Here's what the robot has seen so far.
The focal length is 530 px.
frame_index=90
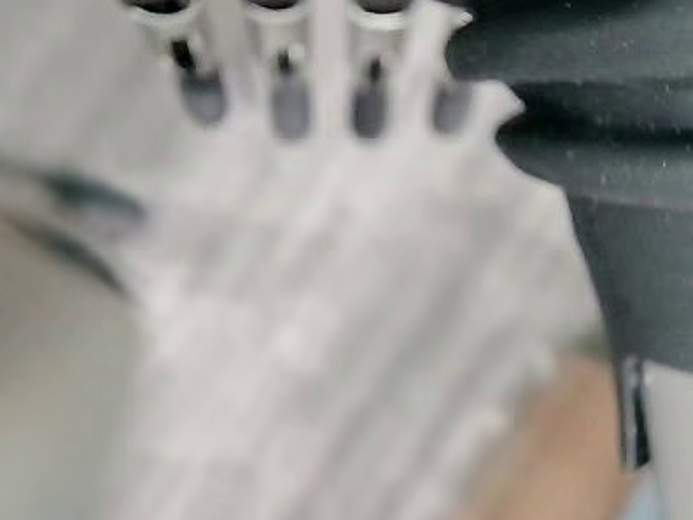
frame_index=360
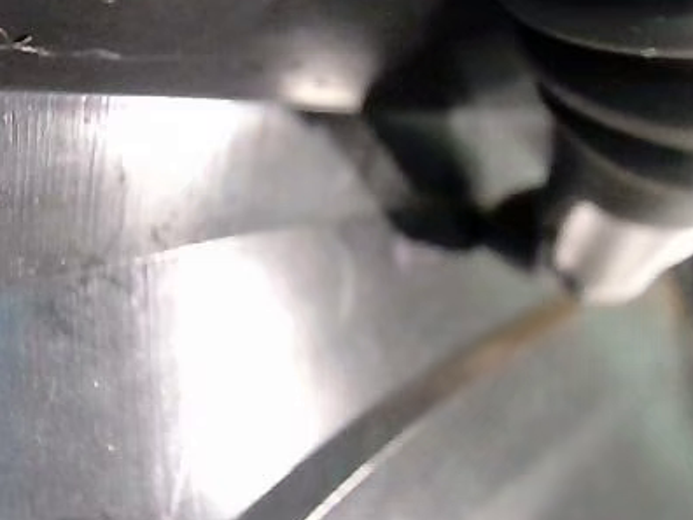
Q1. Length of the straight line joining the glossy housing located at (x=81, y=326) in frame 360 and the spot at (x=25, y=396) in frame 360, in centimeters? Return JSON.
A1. {"value_cm": 1.1}

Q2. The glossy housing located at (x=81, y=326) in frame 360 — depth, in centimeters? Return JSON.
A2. {"value_cm": 7.4}

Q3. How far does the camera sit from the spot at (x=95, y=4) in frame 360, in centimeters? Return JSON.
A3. {"value_cm": 5.7}

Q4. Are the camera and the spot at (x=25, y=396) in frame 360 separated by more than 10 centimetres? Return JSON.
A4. {"value": false}

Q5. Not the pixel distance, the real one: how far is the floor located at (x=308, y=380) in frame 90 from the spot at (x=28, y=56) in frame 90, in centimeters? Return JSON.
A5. {"value_cm": 43.7}

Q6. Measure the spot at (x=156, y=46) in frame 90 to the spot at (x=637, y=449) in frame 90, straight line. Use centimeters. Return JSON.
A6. {"value_cm": 13.5}

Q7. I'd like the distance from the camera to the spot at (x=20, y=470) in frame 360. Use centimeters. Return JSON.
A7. {"value_cm": 6.8}

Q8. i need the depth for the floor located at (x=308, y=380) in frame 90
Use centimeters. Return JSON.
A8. {"value_cm": 61.3}

